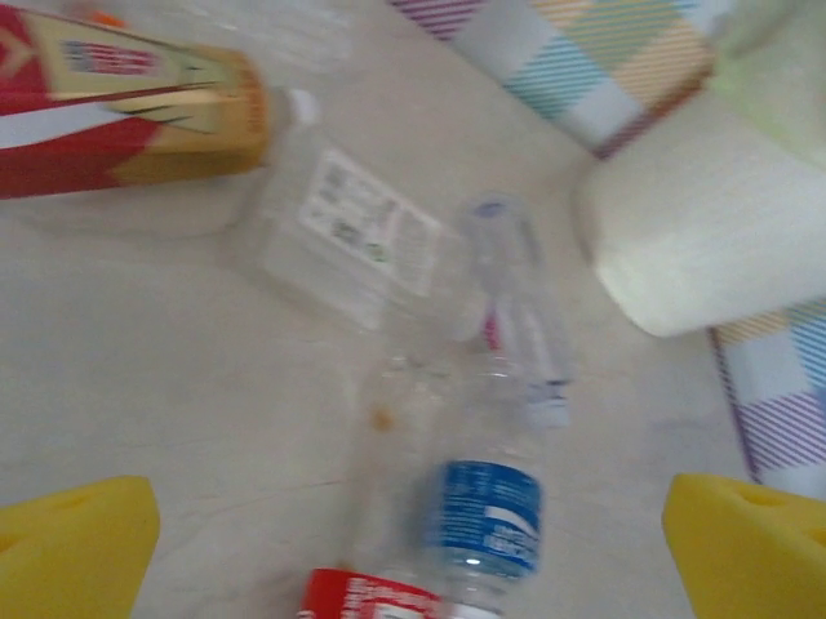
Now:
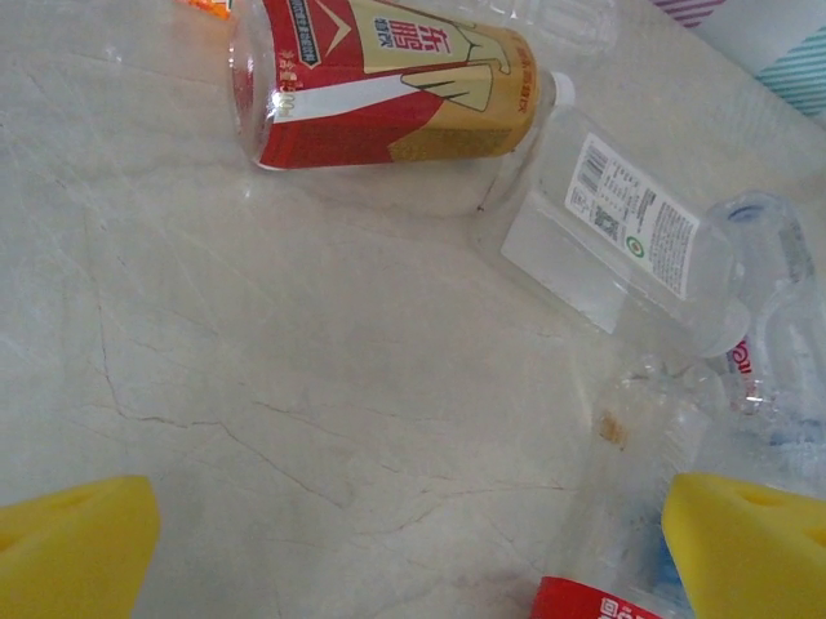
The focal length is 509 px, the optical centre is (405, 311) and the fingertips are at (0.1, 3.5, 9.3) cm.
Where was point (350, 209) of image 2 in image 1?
[81, 237]
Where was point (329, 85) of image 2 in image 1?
[8, 115]
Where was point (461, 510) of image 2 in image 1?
[229, 524]
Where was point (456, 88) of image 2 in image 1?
[174, 112]
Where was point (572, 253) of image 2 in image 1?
[318, 262]
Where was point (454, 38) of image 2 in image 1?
[166, 60]
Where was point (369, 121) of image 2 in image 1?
[74, 150]
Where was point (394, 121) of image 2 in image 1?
[105, 149]
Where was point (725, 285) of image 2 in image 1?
[462, 278]
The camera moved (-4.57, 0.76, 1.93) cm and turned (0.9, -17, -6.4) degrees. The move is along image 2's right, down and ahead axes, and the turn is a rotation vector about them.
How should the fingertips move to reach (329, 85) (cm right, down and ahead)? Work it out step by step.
Match in image 1: (8, 115)
Lens distortion: small
Corrected for the turn = (8, 115) rotated by (-0.9, 17, 6.4) degrees = (230, 124)
Shift in x = 230 - 329 = -99 px
Pixels from centre = 230 - 405 = -175 px
Depth = (focal length × move right - pixels from centre × move ahead) / shift = (509 × (-4.57) - (-175) × 1.93) / (-99) = (-2326.13 - (-337.75)) / (-99) = -1988.38 / (-99) = 20.1 cm
Right of the camera = (x - centre x) × depth / focal length = (329 - 405) × 20.1 / 509 = -3.0 cm
Down from the camera = (y - centre y) × depth / focal length = (85 - 311) × 20.1 / 509 = -8.9 cm
From the fingertips = (right, down, depth) - fingertips = (-3.0, -8.9, 20.1) - (0.1, 3.5, 9.3) = (-3.1, -12.4, 10.8) cm
Is that point where the fingertips would close? no
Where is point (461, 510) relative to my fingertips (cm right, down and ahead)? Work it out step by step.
Match in image 1: (229, 524)
Lens distortion: small
Corrected for the turn = (229, 524) rotated by (-0.9, 17, 6.4) degrees = (364, 509)
Shift in x = 364 - 461 = -97 px
Pixels from centre = 364 - 405 = -41 px
Depth = (focal length × move right - pixels from centre × move ahead) / shift = (509 × (-4.57) - (-41) × 1.93) / (-97) = (-2326.13 - (-79.13)) / (-97) = -2247 / (-97) = 23.2 cm
Right of the camera = (x - centre x) × depth / focal length = (461 - 405) × 23.2 / 509 = 2.6 cm
Down from the camera = (y - centre y) × depth / focal length = (510 - 311) × 23.2 / 509 = 9.1 cm
From the fingertips = (right, down, depth) - fingertips = (2.6, 9.1, 23.2) - (0.1, 3.5, 9.3) = (2.5, 5.6, 13.9) cm
Is that point where the fingertips would close? no
